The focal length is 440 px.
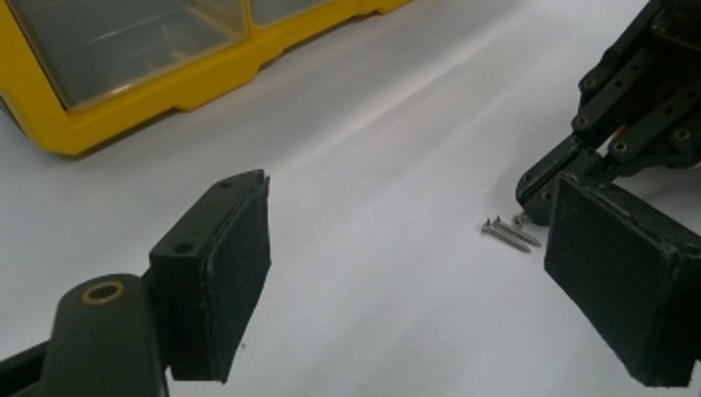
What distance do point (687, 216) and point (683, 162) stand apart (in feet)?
0.193

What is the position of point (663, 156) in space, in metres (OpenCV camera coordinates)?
(0.135, -0.018, 0.183)

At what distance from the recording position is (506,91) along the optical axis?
293 mm

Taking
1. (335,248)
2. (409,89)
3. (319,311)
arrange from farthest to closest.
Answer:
1. (409,89)
2. (335,248)
3. (319,311)

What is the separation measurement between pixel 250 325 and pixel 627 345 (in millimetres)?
134

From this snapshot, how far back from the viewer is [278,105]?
275mm

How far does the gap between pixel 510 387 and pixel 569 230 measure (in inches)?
3.58

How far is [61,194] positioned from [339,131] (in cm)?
14.7

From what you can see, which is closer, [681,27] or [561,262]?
[561,262]

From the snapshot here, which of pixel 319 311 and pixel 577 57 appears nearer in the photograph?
pixel 319 311

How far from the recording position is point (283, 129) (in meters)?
0.258

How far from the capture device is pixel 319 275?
0.626 feet

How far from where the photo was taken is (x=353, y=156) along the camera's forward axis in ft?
0.802

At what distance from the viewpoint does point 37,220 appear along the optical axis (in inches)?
8.16

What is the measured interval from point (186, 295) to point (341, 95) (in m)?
0.229

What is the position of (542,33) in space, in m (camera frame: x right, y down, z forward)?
(0.158, -0.136, 0.351)

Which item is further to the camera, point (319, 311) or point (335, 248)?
point (335, 248)

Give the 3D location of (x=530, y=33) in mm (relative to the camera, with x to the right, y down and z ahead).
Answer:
(148, -135, 351)

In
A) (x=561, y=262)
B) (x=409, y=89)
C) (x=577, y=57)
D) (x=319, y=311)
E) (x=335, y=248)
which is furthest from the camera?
(x=577, y=57)

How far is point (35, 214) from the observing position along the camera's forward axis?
0.688 ft

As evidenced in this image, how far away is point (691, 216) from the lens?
22.1 centimetres

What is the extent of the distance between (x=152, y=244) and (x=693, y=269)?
19.5 centimetres

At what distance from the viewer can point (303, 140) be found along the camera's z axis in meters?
0.253
